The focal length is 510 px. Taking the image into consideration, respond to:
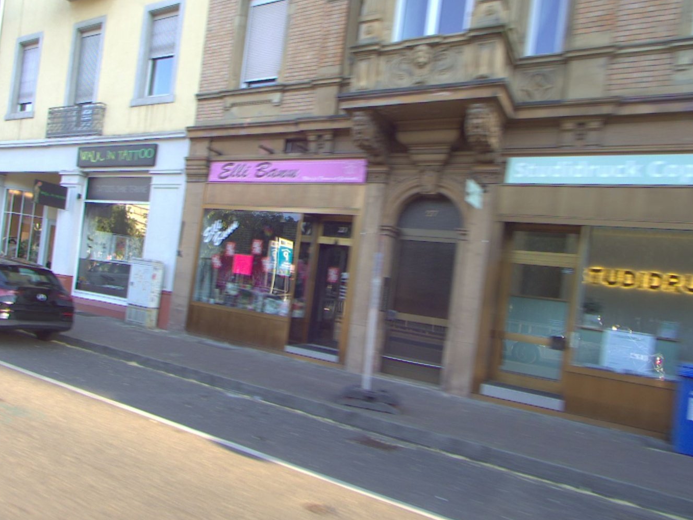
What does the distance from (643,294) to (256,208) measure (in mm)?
7810

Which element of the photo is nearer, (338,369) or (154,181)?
(338,369)

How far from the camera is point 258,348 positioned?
10.3 meters

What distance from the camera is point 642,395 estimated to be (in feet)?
23.9

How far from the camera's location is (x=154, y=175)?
483 inches

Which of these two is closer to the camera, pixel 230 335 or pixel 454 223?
pixel 454 223

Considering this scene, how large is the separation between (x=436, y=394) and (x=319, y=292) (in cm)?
347

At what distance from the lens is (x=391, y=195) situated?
30.7 feet

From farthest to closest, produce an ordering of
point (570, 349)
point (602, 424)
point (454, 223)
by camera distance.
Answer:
point (454, 223) → point (570, 349) → point (602, 424)

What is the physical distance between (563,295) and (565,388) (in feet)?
11.4

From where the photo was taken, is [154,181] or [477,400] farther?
[154,181]

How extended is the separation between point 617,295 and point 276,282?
7092 millimetres

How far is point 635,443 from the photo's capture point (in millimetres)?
6890

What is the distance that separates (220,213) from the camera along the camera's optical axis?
11930 millimetres

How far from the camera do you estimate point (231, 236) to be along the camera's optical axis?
1295 cm

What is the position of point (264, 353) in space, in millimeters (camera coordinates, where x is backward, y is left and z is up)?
(-10026, 1641, -1788)

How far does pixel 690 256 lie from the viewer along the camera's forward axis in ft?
33.3

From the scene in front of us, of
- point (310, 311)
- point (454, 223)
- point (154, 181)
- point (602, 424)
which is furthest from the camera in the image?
point (154, 181)

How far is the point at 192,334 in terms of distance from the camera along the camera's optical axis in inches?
438

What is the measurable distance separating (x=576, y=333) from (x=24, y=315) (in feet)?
27.9

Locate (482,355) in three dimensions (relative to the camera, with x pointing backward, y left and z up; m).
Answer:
(-8.29, -2.16, -1.47)

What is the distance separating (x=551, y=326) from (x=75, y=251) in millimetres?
11946

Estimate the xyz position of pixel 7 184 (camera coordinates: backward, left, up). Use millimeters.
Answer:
(-16259, 11110, 2383)
